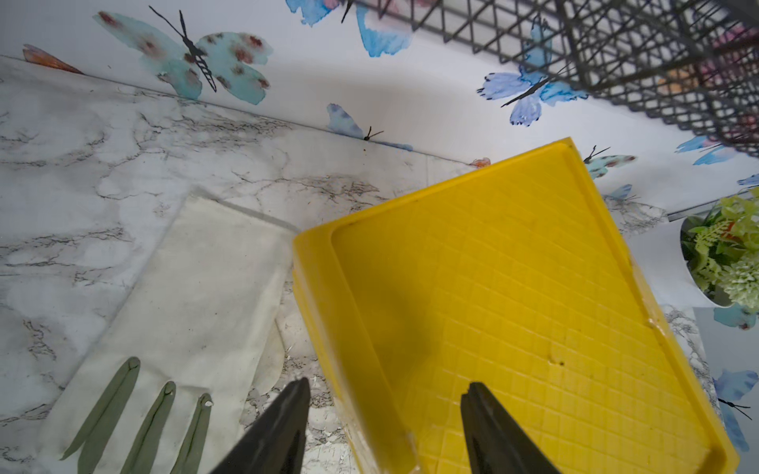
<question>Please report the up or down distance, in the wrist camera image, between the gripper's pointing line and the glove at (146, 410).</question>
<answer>down: 5.7 inches</answer>
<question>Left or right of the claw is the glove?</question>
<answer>left</answer>
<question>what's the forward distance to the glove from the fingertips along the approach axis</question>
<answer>around 3.4 inches</answer>
